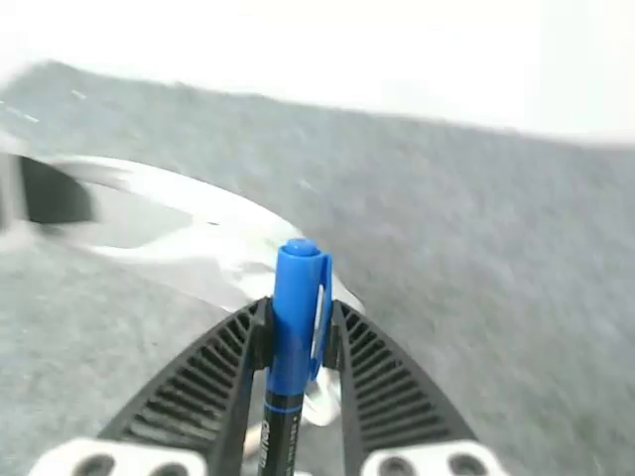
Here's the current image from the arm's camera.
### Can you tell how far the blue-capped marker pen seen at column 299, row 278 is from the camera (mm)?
125 mm

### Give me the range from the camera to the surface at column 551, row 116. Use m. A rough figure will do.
0.51 m

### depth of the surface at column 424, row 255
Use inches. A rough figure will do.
16 in

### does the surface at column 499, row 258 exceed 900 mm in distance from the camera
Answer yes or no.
no

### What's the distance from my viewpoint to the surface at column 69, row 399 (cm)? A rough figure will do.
37 cm

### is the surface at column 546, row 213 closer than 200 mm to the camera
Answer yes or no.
no

